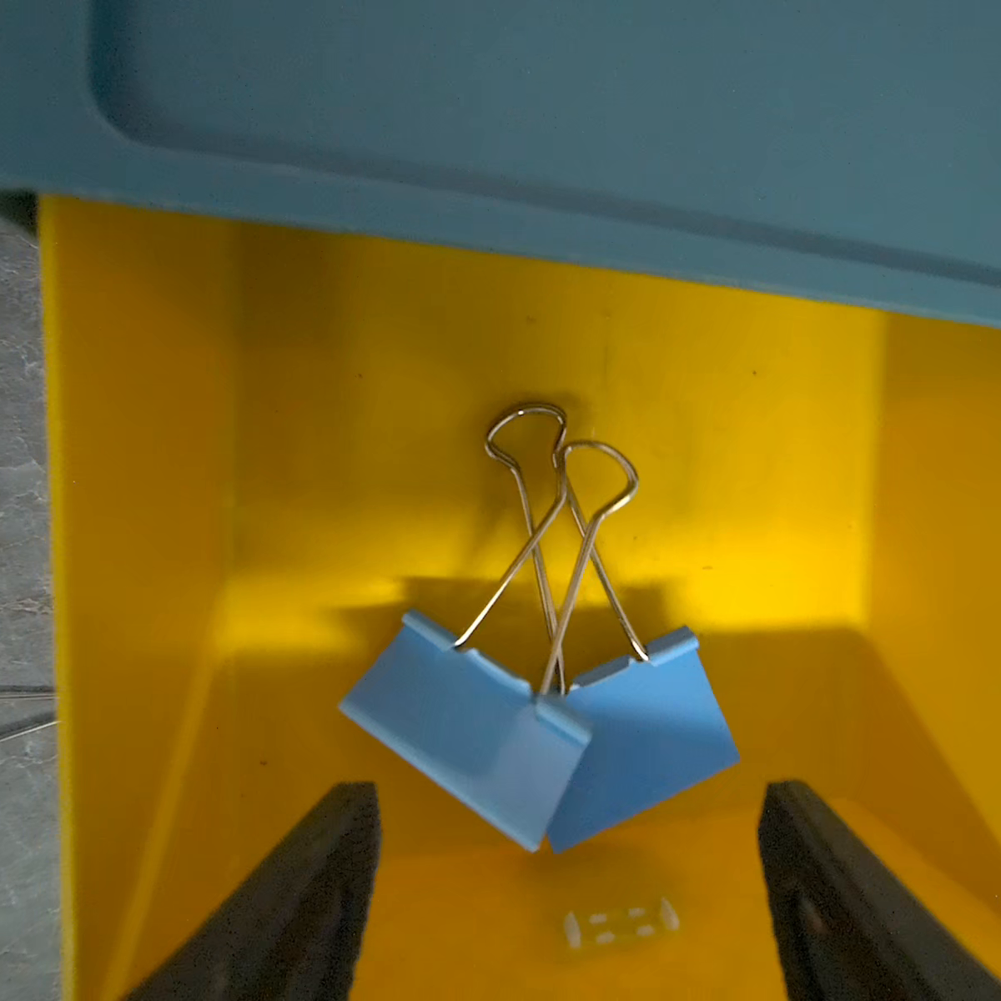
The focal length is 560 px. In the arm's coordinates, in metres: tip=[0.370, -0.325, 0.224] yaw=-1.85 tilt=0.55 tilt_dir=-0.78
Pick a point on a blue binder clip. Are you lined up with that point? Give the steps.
Blue binder clip: at (495, 741)
Where the gripper would land: (447, 600)
Error right in the picture ≈ -0.005 m, ignoring height (the point only appears right of the landing spot because of the viewpoint)
Error up in the picture ≈ -0.002 m
Picture right, in the arm's axes = (cos(yaw), sin(yaw)) = (cos(-1.85), sin(-1.85)) = (-0.276, -0.961)
Picture up, in the arm's axes = (-sin(yaw), cos(yaw)) = (0.961, -0.276)
Move = error right · picture right + error up · picture up = -0.005 · (-0.276, -0.961) + (-0.002) · (0.961, -0.276) = (-0.001, 0.005) m
Goal = tip + move = (0.370, -0.325) + (-0.001, 0.005) = (0.369, -0.320) m
Length of the move = √((-0.001)² + 0.005²) = 0.005 m
Lined up (within 0.02 m)? 0.005 < 0.02, so yes
